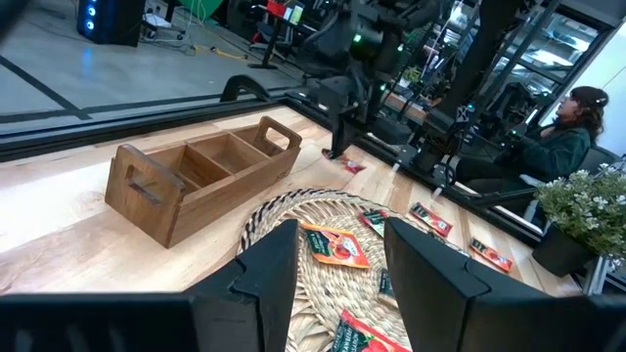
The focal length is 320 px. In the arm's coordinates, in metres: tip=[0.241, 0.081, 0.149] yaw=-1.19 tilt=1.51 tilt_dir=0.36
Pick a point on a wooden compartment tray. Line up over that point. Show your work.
Wooden compartment tray: at (177, 186)
Spot straight below the gripper: below the picture
Offset right in the picture ≈ -0.090 m
Offset up in the picture ≈ 0.137 m
Picture right, in the arm's axes = (cos(yaw), sin(yaw)) = (cos(-1.19), sin(-1.19)) = (0.372, -0.928)
Picture up, in the arm's axes = (-sin(yaw), cos(yaw)) = (0.928, 0.372)
Move = offset right × picture right + offset up × picture up = -0.090 × (0.372, -0.928) + 0.137 × (0.928, 0.372) = (0.094, 0.134) m
Goal = tip + move = (0.241, 0.081) + (0.094, 0.134) = (0.335, 0.215) m
Length of the move = √(0.094² + 0.134²) = 0.164 m
Lined up already (within 0.02 m)? 0.164 ≥ 0.02, so no
